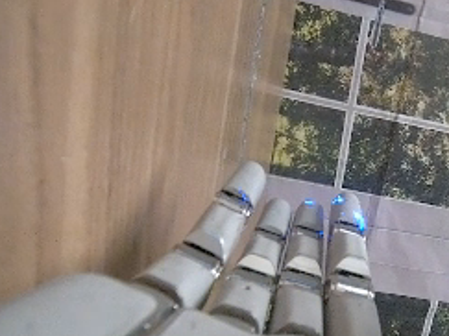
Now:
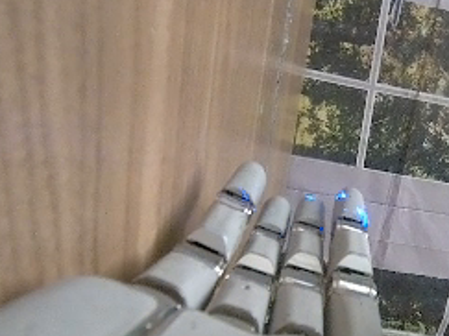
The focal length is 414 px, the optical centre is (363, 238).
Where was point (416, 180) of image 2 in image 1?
[394, 200]
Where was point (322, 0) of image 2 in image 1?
[300, 21]
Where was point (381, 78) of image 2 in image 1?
[360, 100]
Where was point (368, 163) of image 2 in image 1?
[346, 183]
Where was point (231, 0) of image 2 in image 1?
[176, 74]
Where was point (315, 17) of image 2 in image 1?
[292, 37]
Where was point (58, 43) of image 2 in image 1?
out of view
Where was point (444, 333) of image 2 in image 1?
out of view
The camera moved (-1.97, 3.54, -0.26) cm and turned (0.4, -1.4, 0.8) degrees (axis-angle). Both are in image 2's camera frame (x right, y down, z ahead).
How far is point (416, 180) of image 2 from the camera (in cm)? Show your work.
Match in image 1: (394, 200)
Lens distortion: small
Corrected for the turn = (394, 200) rotated by (-0.4, 1.4, -0.8) degrees = (404, 202)
Shift in y = 202 - 180 = 22 px
Pixels from centre = 202 - 238 = -36 px
Depth = (focal length × move down - pixels from centre × move ahead) / shift = (414 × 3.54 - (-36) × (-0.26)) / 22 = (1465.56 - 9.36) / 22 = 1456.2 / 22 = 66.2 cm
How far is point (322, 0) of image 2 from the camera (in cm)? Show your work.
Match in image 1: (300, 21)
Lens distortion: small, but non-square pixels can throw off triangulation
Estimated depth ≈ 58.5 cm
